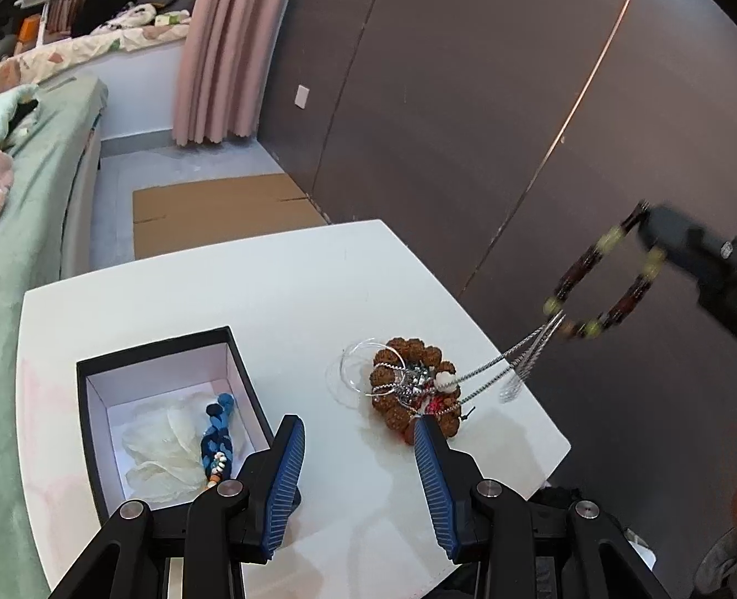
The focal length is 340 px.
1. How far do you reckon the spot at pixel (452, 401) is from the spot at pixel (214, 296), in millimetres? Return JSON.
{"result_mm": 225}
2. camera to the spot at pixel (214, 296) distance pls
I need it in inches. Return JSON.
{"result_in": 11.2}
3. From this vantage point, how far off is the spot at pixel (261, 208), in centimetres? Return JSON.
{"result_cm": 118.6}
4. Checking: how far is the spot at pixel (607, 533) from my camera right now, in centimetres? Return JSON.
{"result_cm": 5.0}
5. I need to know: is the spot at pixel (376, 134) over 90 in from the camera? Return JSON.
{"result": false}
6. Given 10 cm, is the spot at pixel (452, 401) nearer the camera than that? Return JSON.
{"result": false}
